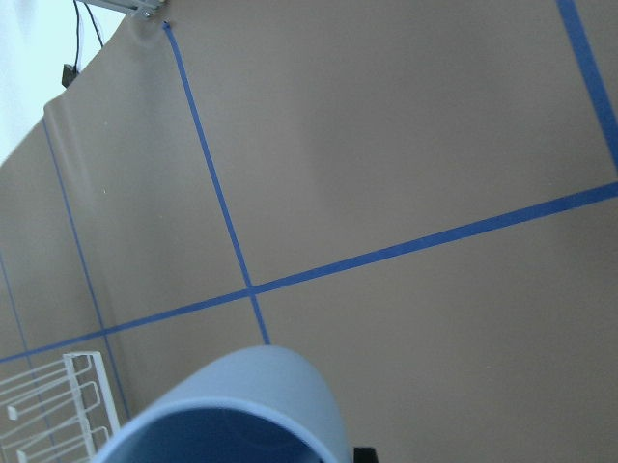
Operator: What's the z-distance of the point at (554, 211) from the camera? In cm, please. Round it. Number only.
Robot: 33
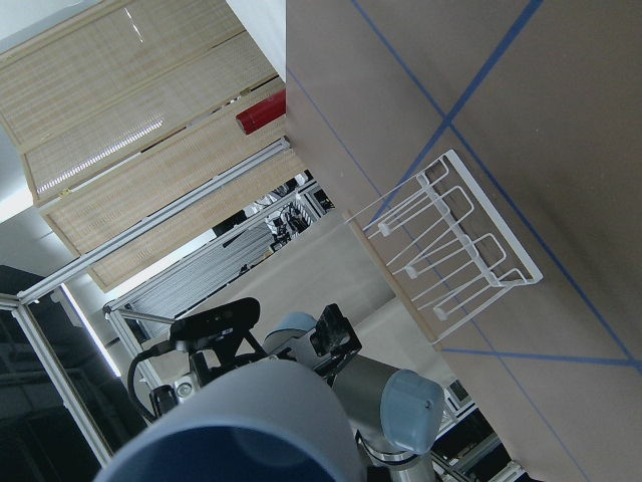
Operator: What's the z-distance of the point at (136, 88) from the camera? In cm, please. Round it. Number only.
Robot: 188
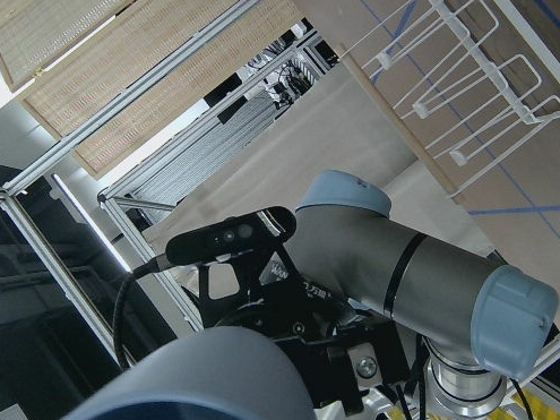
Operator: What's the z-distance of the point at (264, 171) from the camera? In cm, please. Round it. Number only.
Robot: 179
